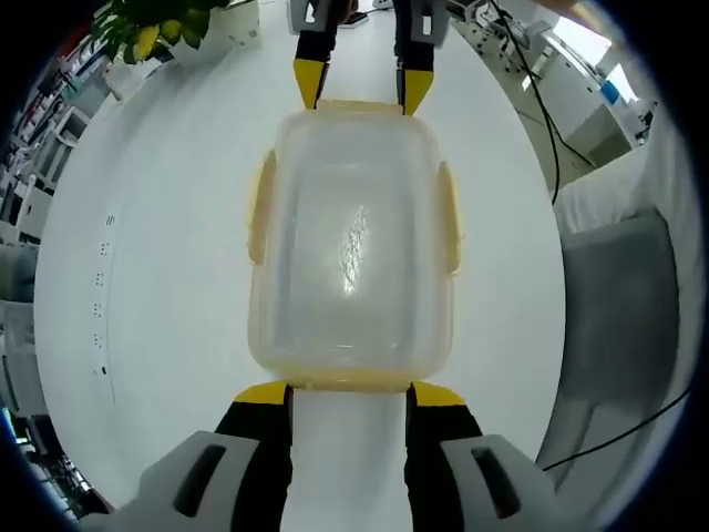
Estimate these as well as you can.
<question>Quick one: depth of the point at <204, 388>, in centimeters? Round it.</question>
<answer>about 17 centimeters</answer>
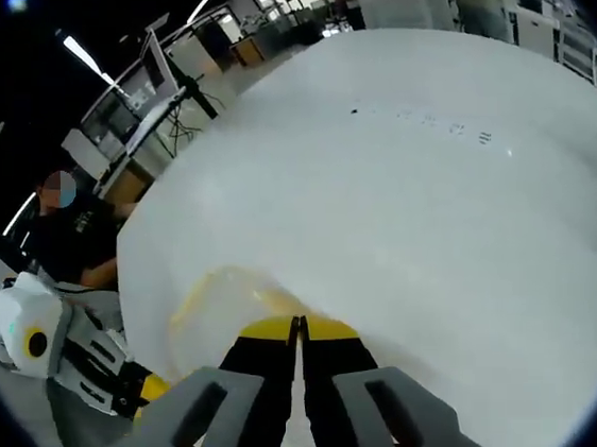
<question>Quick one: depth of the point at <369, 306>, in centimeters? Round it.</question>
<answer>about 18 centimeters</answer>
